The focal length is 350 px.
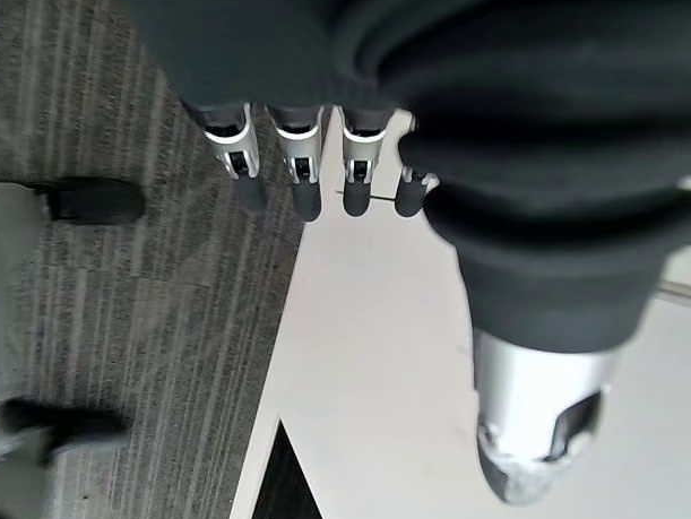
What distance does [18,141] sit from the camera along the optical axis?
0.479 metres

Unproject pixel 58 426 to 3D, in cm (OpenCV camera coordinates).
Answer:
(-47.6, 27.8, 56.7)

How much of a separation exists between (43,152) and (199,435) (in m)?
0.543

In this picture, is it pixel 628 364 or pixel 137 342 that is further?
pixel 137 342

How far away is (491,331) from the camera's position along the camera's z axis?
5.6 cm

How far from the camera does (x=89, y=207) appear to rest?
52.3 centimetres

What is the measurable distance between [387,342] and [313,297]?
225 millimetres

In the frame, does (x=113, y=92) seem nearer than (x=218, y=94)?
No

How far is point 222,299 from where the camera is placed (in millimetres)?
634

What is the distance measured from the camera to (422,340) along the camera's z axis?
329 millimetres

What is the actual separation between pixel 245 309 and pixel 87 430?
1.089ft

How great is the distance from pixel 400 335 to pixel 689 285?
238mm

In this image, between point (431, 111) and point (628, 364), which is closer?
point (431, 111)

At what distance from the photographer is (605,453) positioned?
0.182 meters

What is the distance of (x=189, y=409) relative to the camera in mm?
657

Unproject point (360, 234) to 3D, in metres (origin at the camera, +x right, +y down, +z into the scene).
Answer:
(0.019, -0.034, 0.479)

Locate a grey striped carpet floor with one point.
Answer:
(155, 310)

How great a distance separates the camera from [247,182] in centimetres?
14.8
